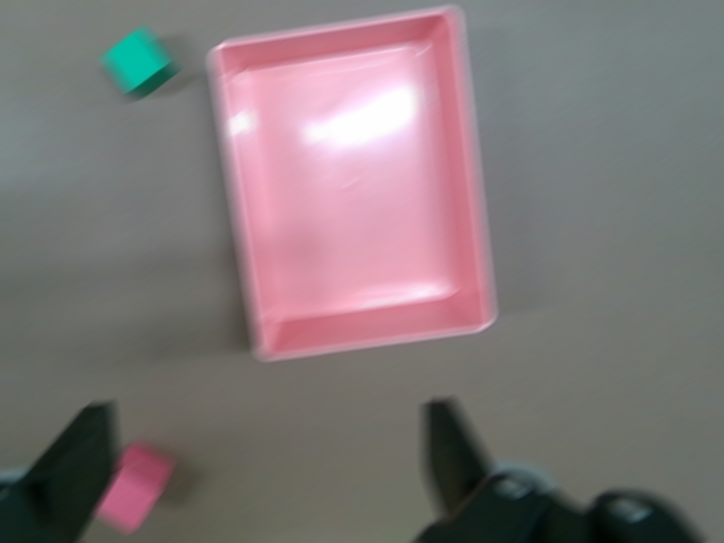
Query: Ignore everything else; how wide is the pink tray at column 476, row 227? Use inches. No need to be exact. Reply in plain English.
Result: My estimate is 10 inches.
